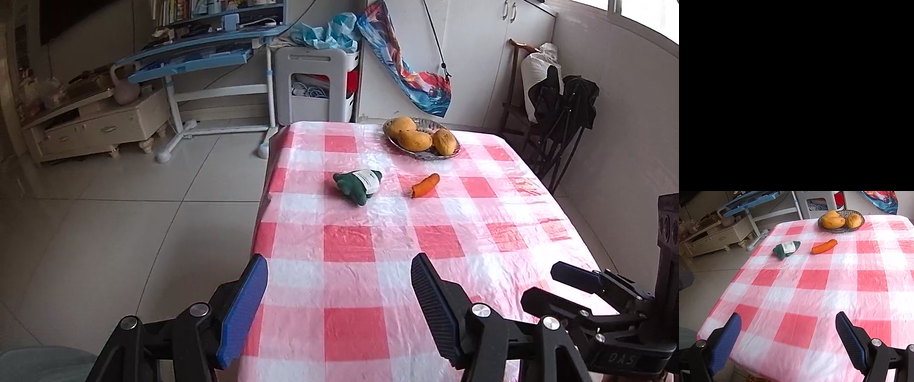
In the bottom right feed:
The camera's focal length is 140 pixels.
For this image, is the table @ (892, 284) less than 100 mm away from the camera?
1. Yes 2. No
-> 2.
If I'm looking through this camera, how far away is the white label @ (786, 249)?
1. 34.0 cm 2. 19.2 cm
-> 1.
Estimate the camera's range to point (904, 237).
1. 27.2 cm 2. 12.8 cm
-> 1.
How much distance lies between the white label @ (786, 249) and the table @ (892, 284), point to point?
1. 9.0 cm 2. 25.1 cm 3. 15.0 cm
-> 2.
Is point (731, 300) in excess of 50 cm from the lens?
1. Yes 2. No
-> 2.
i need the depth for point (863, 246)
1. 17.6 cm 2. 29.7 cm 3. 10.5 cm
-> 2.
